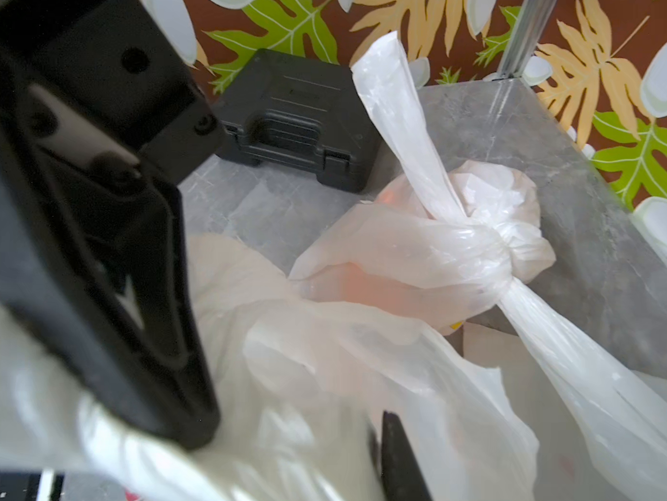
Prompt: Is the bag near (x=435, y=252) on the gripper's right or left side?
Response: Right.

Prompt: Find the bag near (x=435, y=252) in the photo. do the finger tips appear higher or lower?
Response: Lower.

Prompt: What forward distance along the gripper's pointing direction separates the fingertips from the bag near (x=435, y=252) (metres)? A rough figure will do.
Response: ~0.15 metres.

